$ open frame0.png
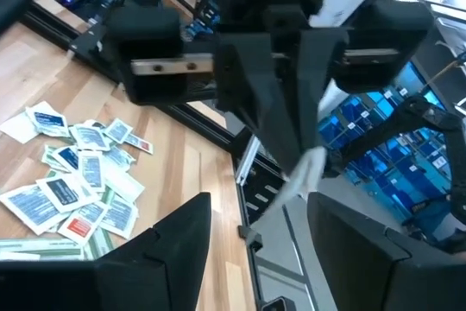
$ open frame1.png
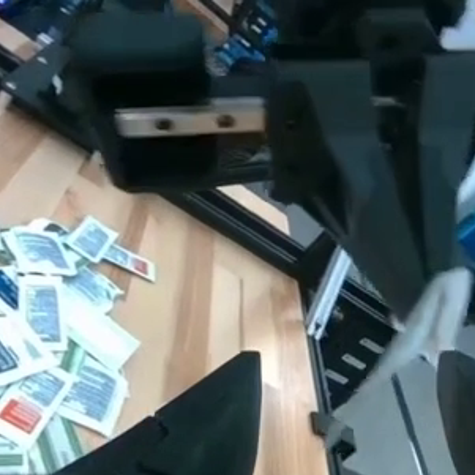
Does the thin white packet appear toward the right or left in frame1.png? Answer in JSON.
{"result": "left"}
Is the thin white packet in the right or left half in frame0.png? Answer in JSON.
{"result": "left"}
